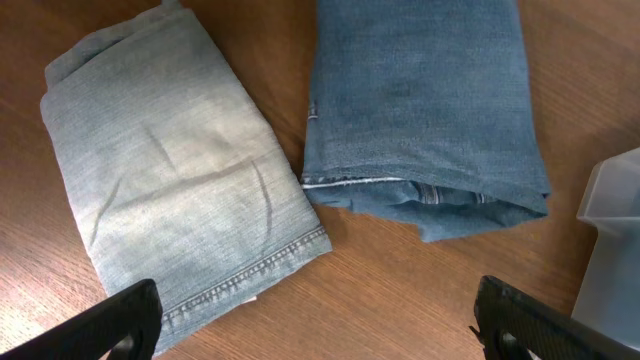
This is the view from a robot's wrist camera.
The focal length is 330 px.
**Assuming x increases rightward, does the jeans at <194, 214> have a larger x-coordinate than the image's centre pixel?**
no

**If this photo were rotated 90 degrees counterclockwise, would the blue cloth at <423, 159> end up nearer the top or bottom?**
top

